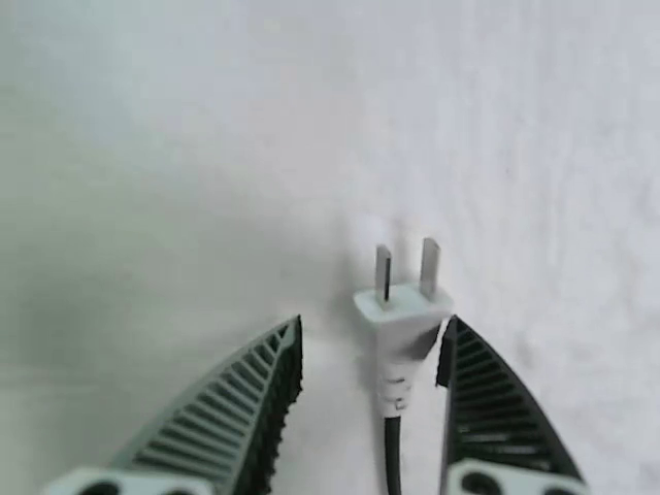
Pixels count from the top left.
The camera sees the spot at (500, 451) at a depth of three inches.
The camera sees the spot at (220, 417) at a depth of four inches.
The camera sees the spot at (490, 455) at a depth of three inches.
